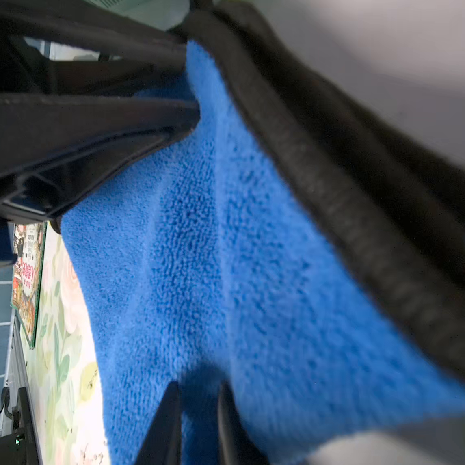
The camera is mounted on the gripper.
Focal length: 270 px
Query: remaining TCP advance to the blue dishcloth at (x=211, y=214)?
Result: 2.6 cm
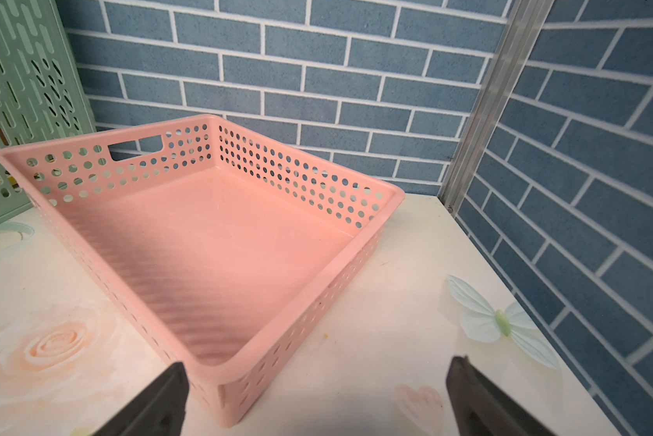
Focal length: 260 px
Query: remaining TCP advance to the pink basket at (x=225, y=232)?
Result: 22.3 cm
